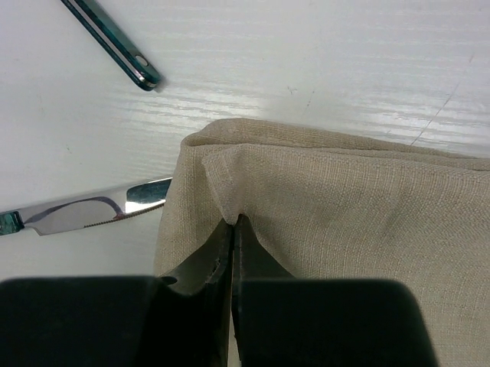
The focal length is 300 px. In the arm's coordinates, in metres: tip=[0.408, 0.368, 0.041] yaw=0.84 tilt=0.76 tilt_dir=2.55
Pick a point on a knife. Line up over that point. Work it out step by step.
Knife: pixel (104, 206)
Spot straight below the gripper: (238, 221)
Error right in the picture: about -0.073 m
Error up in the picture: about 0.007 m
Picture right, in the arm's axes = (cos(yaw), sin(yaw)) = (cos(0.84), sin(0.84)) = (0.667, 0.745)
Picture up, in the arm's axes = (-sin(yaw), cos(yaw)) = (-0.745, 0.667)
Move = error right * picture right + error up * picture up = -0.073 * (0.667, 0.745) + 0.007 * (-0.745, 0.667) = (-0.054, -0.050) m
Target = tip + move = (0.408, 0.368) + (-0.054, -0.050) = (0.354, 0.318) m
Length of the move = sqrt((-0.054)^2 + (-0.050)^2) = 0.074 m
Lined up to begin with (within 0.02 m)? 0.074 >= 0.02, so no
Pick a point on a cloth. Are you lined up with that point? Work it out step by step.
Cloth: pixel (341, 206)
Spot straight below the gripper: (238, 221)
Error right in the picture: about 0.048 m
Error up in the picture: about 0.011 m
Picture right, in the arm's axes = (cos(yaw), sin(yaw)) = (cos(0.84), sin(0.84)) = (0.667, 0.745)
Picture up, in the arm's axes = (-sin(yaw), cos(yaw)) = (-0.745, 0.667)
Move = error right * picture right + error up * picture up = 0.048 * (0.667, 0.745) + 0.011 * (-0.745, 0.667) = (0.024, 0.043) m
Target = tip + move = (0.408, 0.368) + (0.024, 0.043) = (0.432, 0.411) m
Length of the move = sqrt(0.024^2 + 0.043^2) = 0.049 m
Lined up (within 0.02 m)? 0.049 >= 0.02, so no
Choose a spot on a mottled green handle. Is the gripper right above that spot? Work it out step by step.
Mottled green handle: pixel (11, 222)
Spot straight below the gripper: (238, 221)
Error right in the picture: about -0.131 m
Error up in the picture: about -0.002 m
Picture right, in the arm's axes = (cos(yaw), sin(yaw)) = (cos(0.84), sin(0.84)) = (0.667, 0.745)
Picture up, in the arm's axes = (-sin(yaw), cos(yaw)) = (-0.745, 0.667)
Move = error right * picture right + error up * picture up = -0.131 * (0.667, 0.745) + (-0.002) * (-0.745, 0.667) = (-0.086, -0.099) m
Target = tip + move = (0.408, 0.368) + (-0.086, -0.099) = (0.322, 0.269) m
Length of the move = sqrt((-0.086)^2 + (-0.099)^2) = 0.131 m
Lined up (within 0.02 m)? 0.131 >= 0.02, so no
